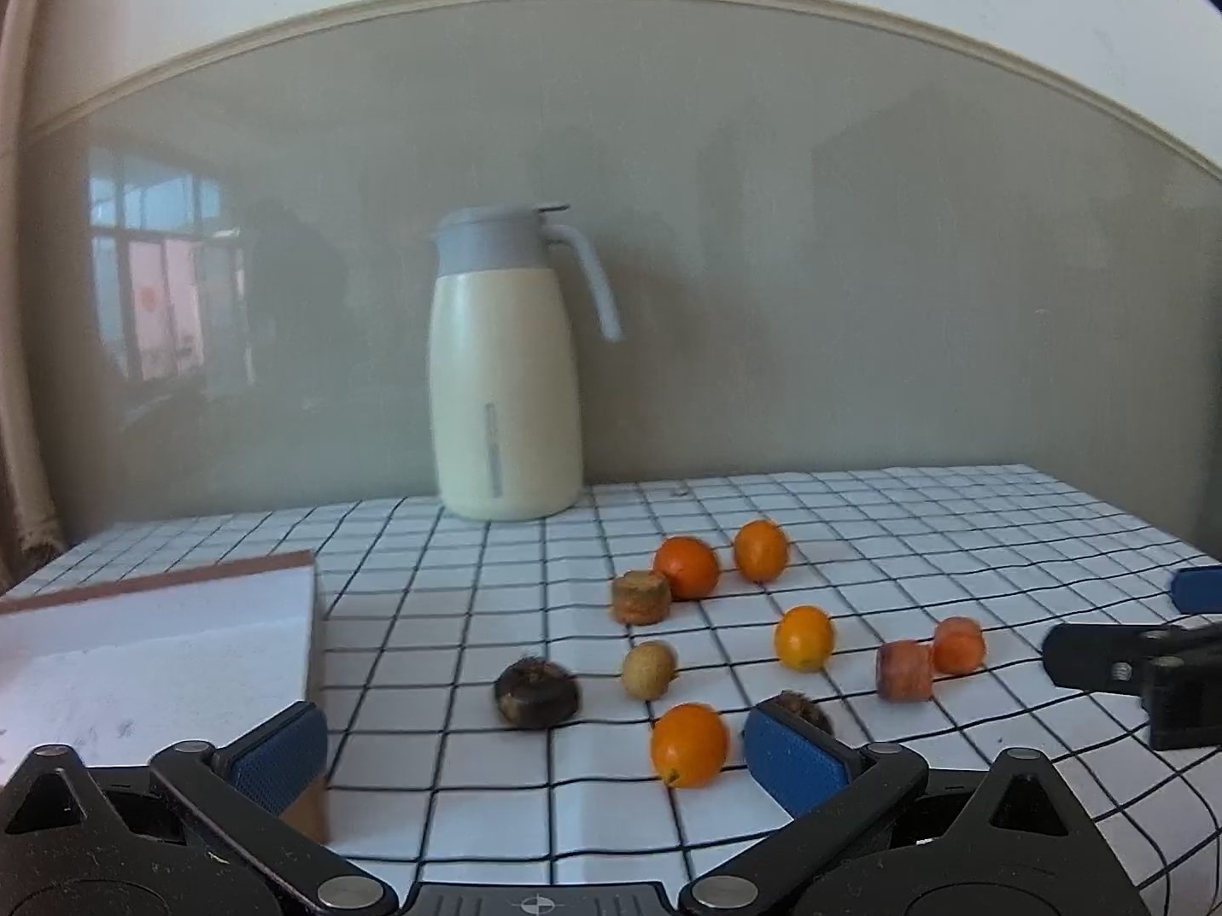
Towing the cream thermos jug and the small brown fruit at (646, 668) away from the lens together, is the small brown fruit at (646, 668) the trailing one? yes
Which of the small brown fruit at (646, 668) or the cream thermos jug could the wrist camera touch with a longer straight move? the cream thermos jug
